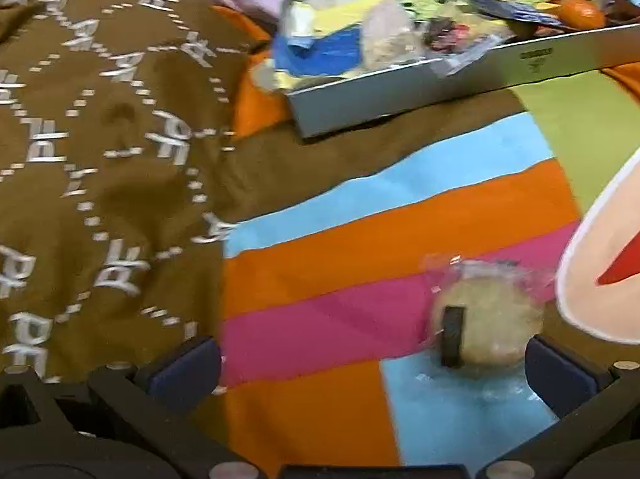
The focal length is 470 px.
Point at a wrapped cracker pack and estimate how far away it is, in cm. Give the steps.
Pixel: (485, 320)
Endpoints: (432, 314), (543, 318)
Apparent size = √((543 - 432)² + (318 - 314)²) = 111 px
Physical size ≈ 4.7 cm
Distance from the camera = focal length · physical size / apparent size = 470 · 4.7 / 111 = 19.9 cm
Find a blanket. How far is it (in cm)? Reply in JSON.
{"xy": [367, 225], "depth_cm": 25.0}
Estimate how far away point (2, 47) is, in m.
0.271
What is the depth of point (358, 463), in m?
0.161
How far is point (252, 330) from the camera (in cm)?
21.9
